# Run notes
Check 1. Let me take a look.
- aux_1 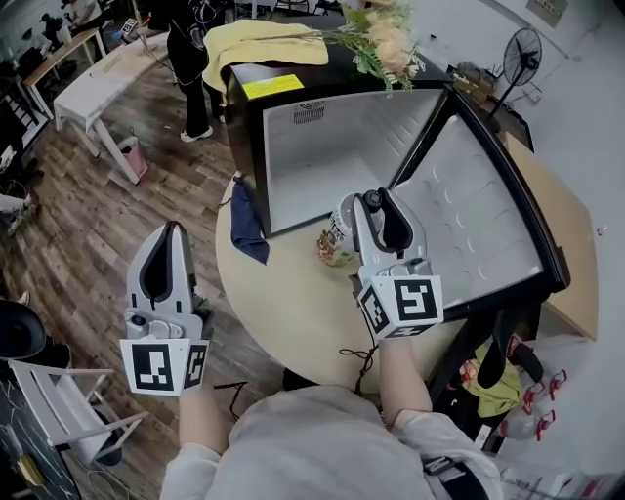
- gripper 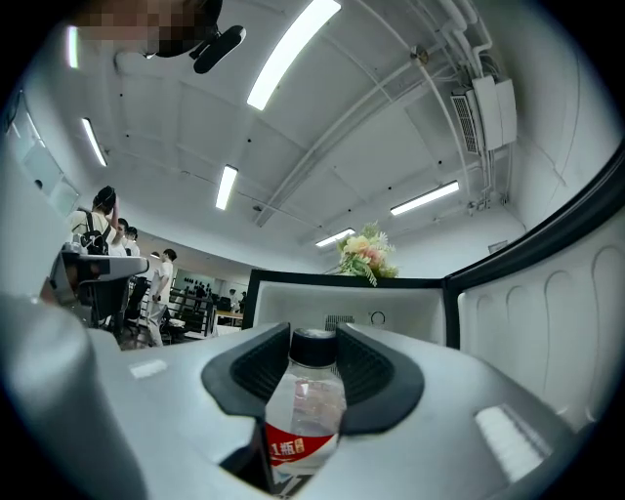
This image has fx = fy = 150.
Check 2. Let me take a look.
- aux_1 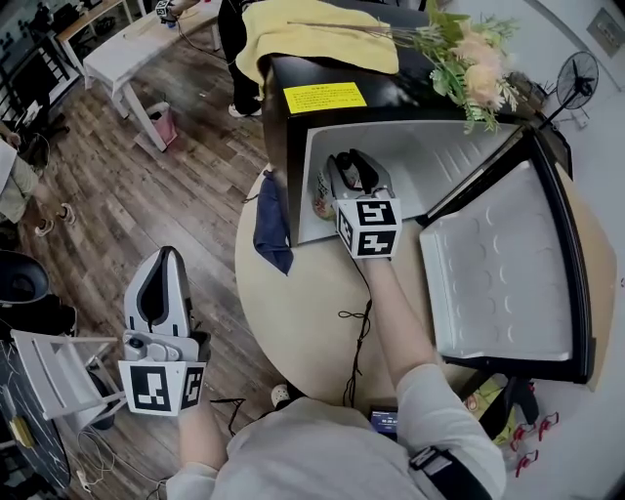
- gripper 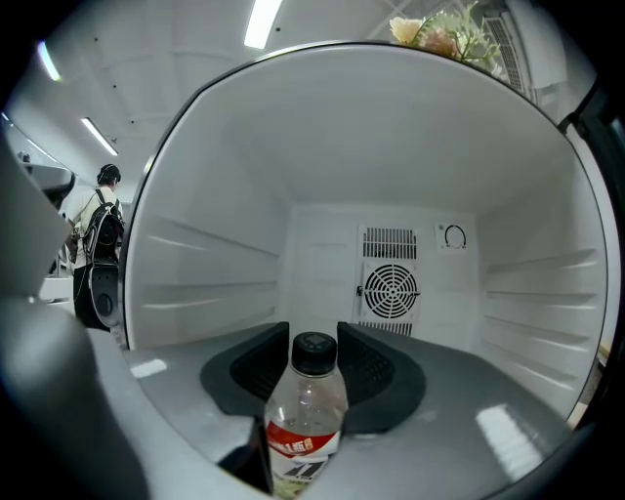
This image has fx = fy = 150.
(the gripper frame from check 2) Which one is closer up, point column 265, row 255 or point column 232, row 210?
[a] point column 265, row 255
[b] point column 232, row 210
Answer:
[b] point column 232, row 210
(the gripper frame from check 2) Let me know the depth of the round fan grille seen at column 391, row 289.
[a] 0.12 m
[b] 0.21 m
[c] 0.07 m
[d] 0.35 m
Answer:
[b] 0.21 m
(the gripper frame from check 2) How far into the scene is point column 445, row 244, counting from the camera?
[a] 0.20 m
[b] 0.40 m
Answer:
[a] 0.20 m
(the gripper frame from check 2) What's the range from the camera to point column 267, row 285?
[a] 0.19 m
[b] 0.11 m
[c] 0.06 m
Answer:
[a] 0.19 m
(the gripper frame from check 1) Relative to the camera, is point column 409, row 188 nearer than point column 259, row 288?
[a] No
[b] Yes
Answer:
[a] No
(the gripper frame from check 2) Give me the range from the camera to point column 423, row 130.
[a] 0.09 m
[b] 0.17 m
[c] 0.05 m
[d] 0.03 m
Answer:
[a] 0.09 m
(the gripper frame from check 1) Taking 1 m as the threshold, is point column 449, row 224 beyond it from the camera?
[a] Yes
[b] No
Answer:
[a] Yes
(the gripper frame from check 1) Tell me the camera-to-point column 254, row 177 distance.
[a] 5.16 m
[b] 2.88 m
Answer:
[b] 2.88 m
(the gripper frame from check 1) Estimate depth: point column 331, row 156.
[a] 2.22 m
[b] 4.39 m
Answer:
[a] 2.22 m
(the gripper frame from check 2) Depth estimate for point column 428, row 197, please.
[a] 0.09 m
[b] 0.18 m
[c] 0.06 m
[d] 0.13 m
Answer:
[b] 0.18 m
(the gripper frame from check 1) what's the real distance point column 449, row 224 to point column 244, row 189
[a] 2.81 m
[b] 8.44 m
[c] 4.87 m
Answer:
[c] 4.87 m
